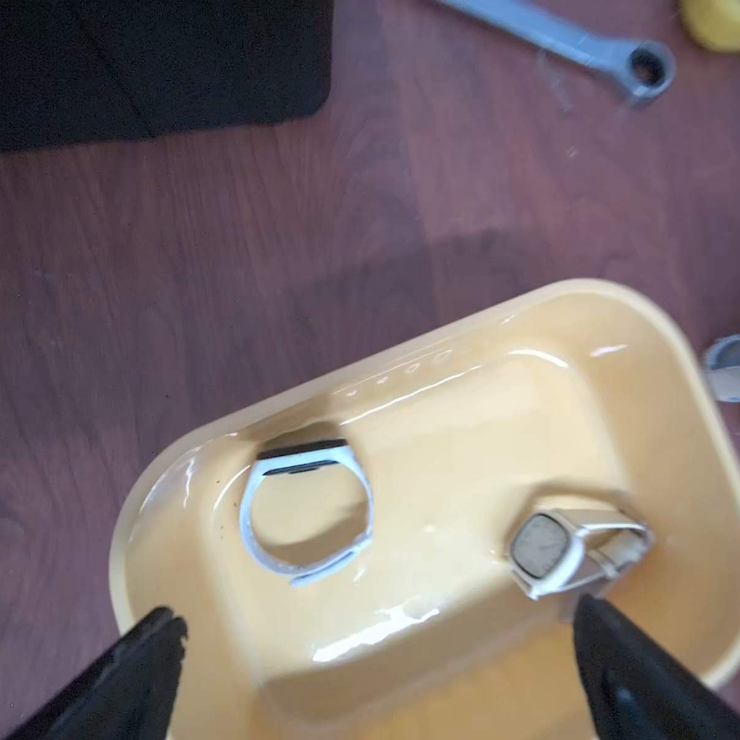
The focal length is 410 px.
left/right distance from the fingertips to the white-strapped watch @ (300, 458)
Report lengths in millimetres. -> Left 42 millimetres.
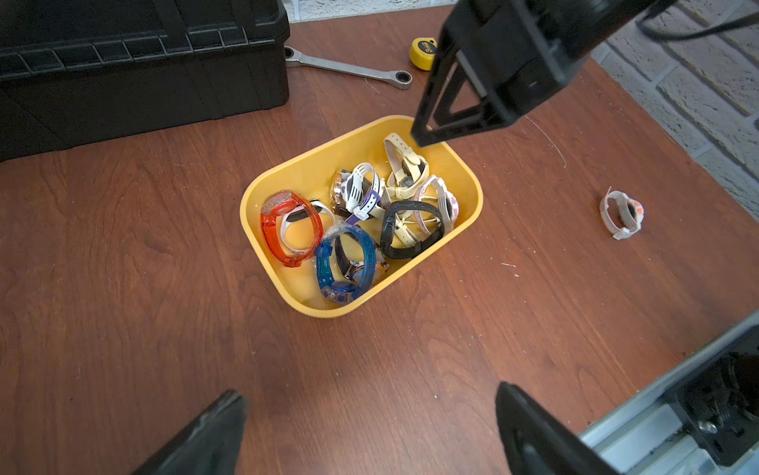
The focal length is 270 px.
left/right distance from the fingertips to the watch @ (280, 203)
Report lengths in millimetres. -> Left 100 millimetres.
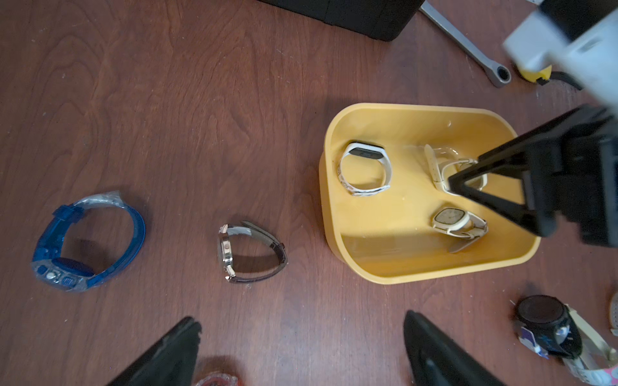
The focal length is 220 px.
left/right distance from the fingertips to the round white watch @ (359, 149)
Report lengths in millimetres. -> Right 65 millimetres.
